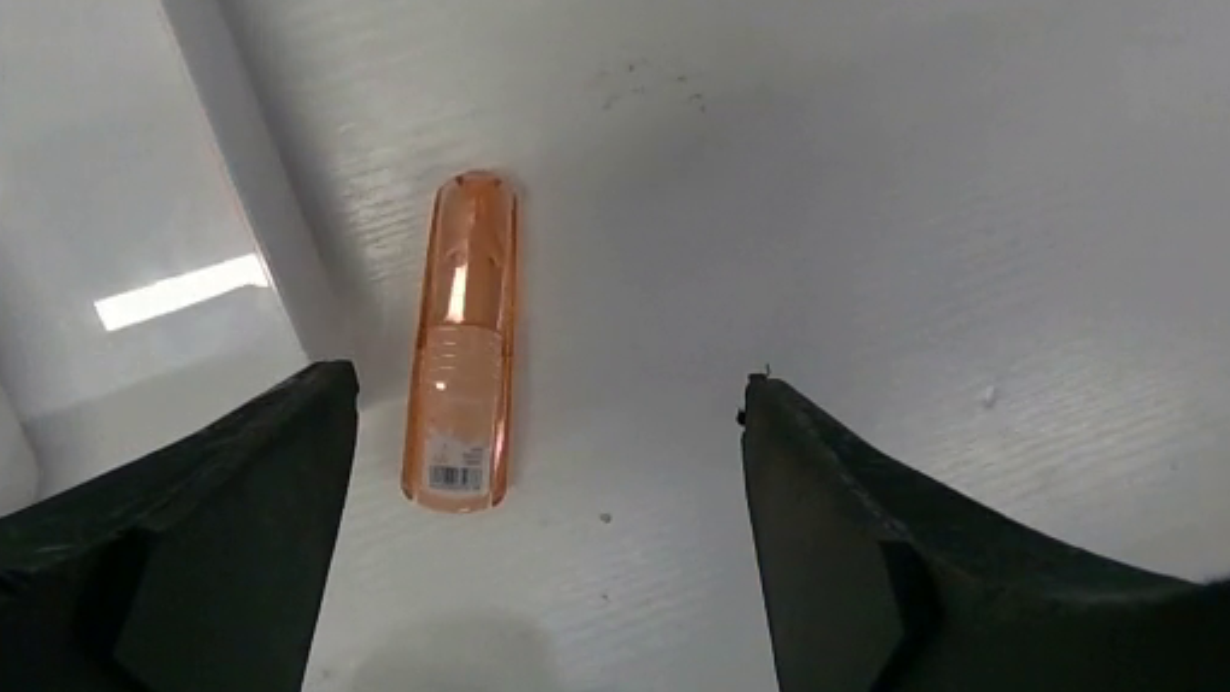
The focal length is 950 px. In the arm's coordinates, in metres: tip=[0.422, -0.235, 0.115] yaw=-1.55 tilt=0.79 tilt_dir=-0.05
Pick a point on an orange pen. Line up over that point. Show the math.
Orange pen: at (461, 379)
Going straight down, the gripper lands at: (536, 315)
Gap right in the picture ~ -0.018 m
Gap up in the picture ~ -0.016 m
Picture right, in the arm's axes = (cos(yaw), sin(yaw)) = (cos(-1.55), sin(-1.55)) = (0.021, -1.000)
Picture up, in the arm's axes = (-sin(yaw), cos(yaw)) = (1.000, 0.021)
Move = gap right * picture right + gap up * picture up = -0.018 * (0.021, -1.000) + (-0.016) * (1.000, 0.021) = (-0.016, 0.018) m
Target = tip + move = (0.422, -0.235) + (-0.016, 0.018) = (0.406, -0.217) m
Length of the move = sqrt((-0.016)**2 + 0.018**2) = 0.024 m
Already lined up (within 0.02 m)? 0.024 >= 0.02, so no
